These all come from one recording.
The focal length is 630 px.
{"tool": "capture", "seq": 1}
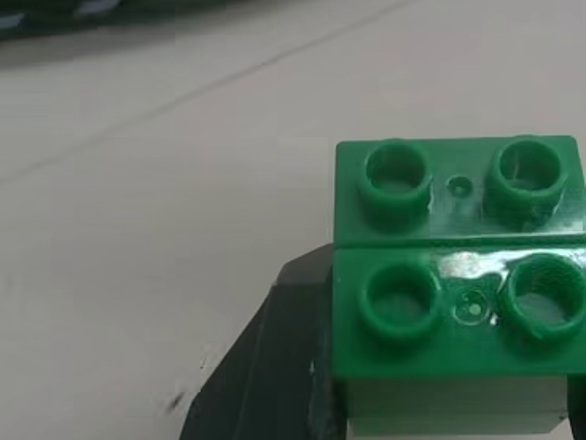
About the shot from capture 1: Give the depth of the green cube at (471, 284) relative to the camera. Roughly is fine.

0.07 m

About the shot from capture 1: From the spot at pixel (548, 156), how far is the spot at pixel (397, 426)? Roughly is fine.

0.04 m

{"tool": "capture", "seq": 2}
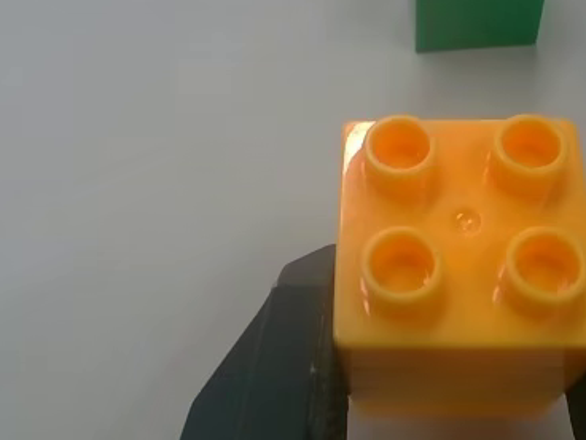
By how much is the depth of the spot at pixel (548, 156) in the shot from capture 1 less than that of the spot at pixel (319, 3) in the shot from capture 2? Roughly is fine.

0.09 m

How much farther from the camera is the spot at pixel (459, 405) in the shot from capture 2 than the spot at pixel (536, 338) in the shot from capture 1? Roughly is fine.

0.02 m

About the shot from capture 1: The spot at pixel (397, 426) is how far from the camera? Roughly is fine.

0.09 m

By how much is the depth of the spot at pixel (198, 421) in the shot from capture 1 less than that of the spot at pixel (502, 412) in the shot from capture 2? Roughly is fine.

0.02 m

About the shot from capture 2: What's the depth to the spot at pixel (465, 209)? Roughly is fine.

0.08 m

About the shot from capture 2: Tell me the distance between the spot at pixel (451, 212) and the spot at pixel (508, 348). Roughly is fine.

0.02 m

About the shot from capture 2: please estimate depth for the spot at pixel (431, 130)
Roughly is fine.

0.08 m

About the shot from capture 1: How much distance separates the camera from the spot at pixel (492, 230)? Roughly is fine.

0.08 m

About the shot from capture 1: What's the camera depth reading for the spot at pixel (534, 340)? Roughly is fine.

0.07 m

